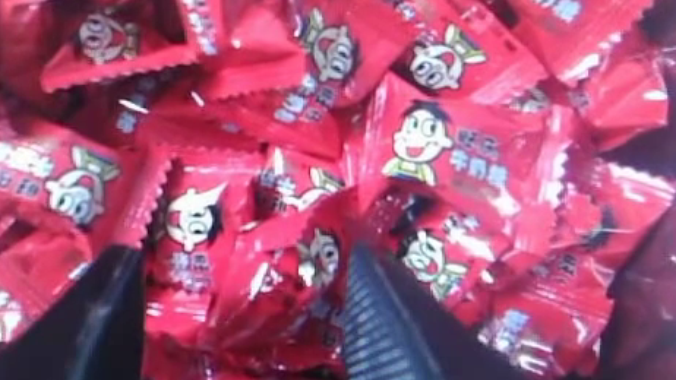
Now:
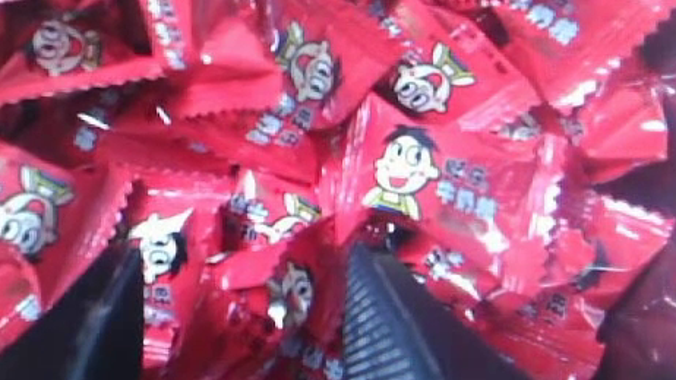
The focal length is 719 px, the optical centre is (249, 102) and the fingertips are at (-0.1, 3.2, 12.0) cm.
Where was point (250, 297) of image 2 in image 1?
[282, 258]
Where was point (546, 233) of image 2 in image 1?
[555, 197]
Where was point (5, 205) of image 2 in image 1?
[59, 180]
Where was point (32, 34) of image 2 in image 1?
[79, 26]
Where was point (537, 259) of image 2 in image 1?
[548, 221]
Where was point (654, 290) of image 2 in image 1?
[661, 250]
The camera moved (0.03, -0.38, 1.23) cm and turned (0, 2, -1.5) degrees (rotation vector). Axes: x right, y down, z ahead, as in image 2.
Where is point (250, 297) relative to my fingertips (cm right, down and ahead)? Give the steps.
Match in image 1: (282, 258)
Lens distortion: small
Corrected for the turn = (282, 258) rotated by (0, -2, 1.5) degrees = (253, 258)
Parallax in y = 258 - 297 = -39 px
Pixels from centre = 258 - 102 = 156 px
Depth = (focal length * move down - pixels from centre * move ahead) / parallax = (719 * (-0.38) - 156 * 1.23) / (-39) = (-273.22 - 191.88) / (-39) = -465.1 / (-39) = 11.9 cm
Right of the camera = (x - centre x) * depth / focal length = (250 - 249) * 11.9 / 719 = 0.0 cm
Down from the camera = (y - centre y) * depth / focal length = (297 - 102) * 11.9 / 719 = 3.2 cm
From the fingertips = (right, down, depth) - fingertips = (0.0, 3.2, 11.9) - (-0.1, 3.2, 12.0) = (0.1, 0.0, -0.1) cm
Between the fingers? yes
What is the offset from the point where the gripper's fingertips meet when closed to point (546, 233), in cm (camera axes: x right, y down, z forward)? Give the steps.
Match in image 1: (555, 197)
Lens distortion: small
Corrected for the turn = (555, 197) rotated by (0, -2, 1.5) degrees = (523, 203)
Parallax in y = 203 - 233 = -30 px
Pixels from centre = 203 - 102 = 101 px
Depth = (focal length * move down - pixels from centre * move ahead) / parallax = (719 * (-0.38) - 101 * 1.23) / (-30) = (-273.22 - 124.23) / (-30) = -397.45 / (-30) = 13.2 cm
Right of the camera = (x - centre x) * depth / focal length = (546 - 249) * 13.2 / 719 = 5.5 cm
Down from the camera = (y - centre y) * depth / focal length = (233 - 102) * 13.2 / 719 = 2.4 cm
From the fingertips = (right, down, depth) - fingertips = (5.5, 2.4, 13.2) - (-0.1, 3.2, 12.0) = (5.6, -0.8, 1.2) cm
Between the fingers? no
